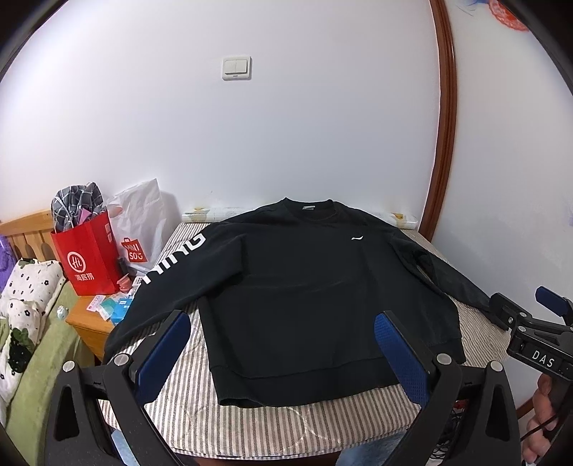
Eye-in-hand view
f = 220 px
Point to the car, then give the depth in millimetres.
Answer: I can't tell, because I don't see any car.
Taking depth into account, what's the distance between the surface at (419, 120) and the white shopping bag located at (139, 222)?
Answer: ~993 mm
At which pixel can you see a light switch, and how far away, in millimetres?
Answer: (236, 68), 470 mm
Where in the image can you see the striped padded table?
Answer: (272, 419)
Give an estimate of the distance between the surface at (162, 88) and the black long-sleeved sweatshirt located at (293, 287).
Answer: ~689 mm
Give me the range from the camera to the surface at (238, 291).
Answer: ~416 mm
